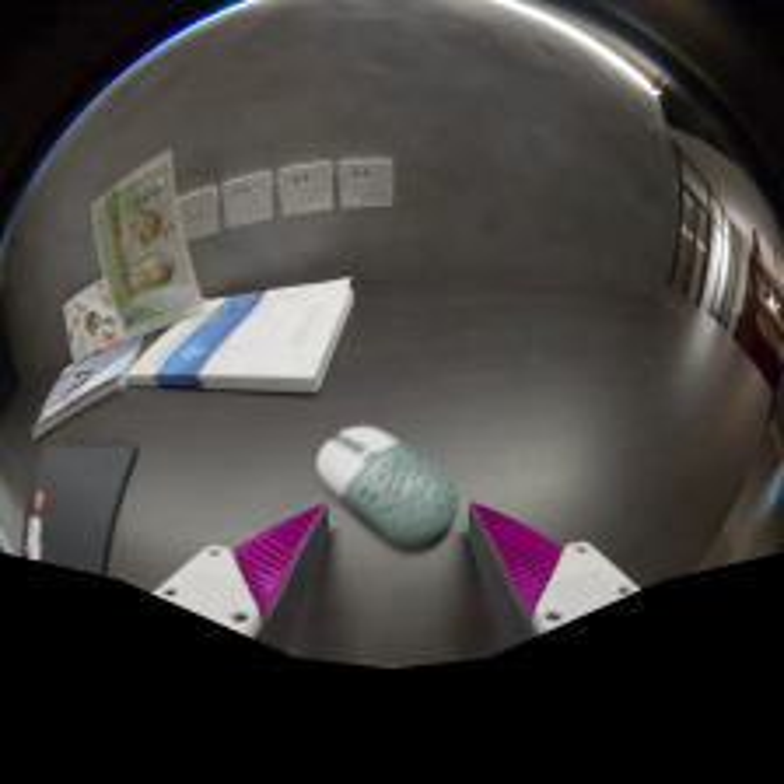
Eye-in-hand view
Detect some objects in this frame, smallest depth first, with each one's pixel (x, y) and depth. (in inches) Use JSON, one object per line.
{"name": "green and white computer mouse", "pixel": [379, 477], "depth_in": 7.8}
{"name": "white book", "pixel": [281, 337], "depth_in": 13.6}
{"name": "white wall socket", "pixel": [201, 215], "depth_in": 15.2}
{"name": "white wall socket", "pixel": [250, 197], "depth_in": 15.5}
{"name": "white wall socket", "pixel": [302, 187], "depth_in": 16.0}
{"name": "white wall socket", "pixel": [365, 183], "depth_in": 16.6}

